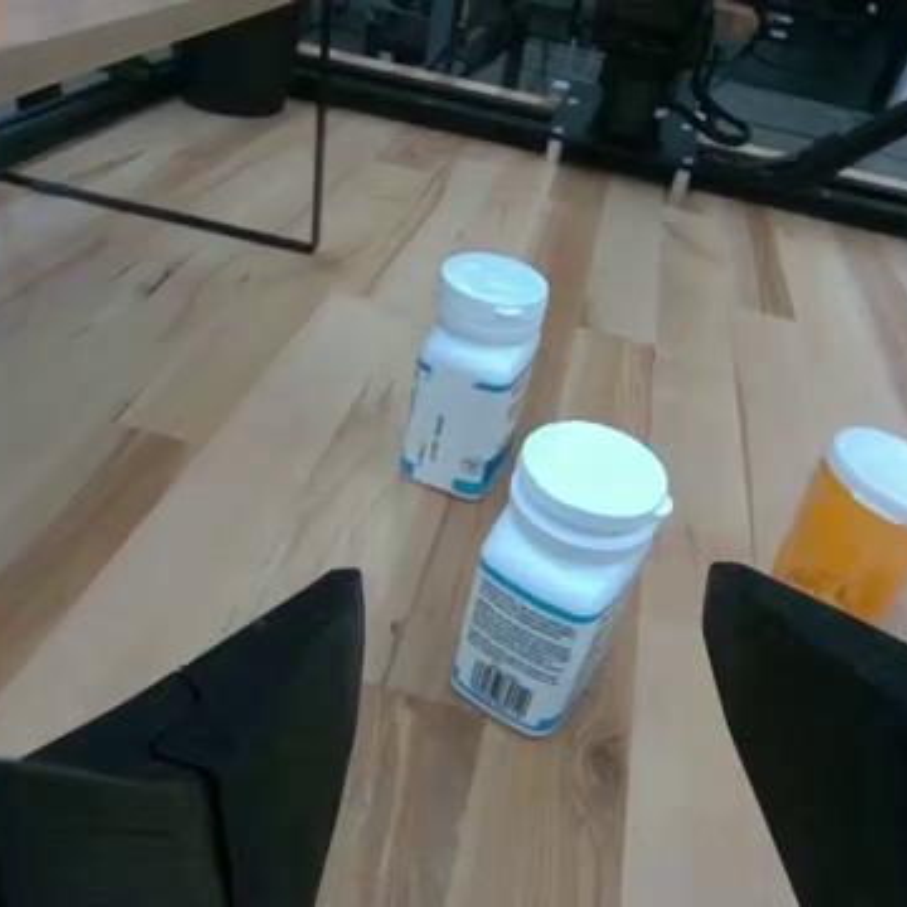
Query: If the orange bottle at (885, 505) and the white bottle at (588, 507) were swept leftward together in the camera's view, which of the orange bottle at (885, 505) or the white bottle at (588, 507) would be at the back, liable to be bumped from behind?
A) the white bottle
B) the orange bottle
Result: B) the orange bottle
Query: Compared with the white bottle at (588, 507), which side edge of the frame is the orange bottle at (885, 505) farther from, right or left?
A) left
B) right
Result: A) left
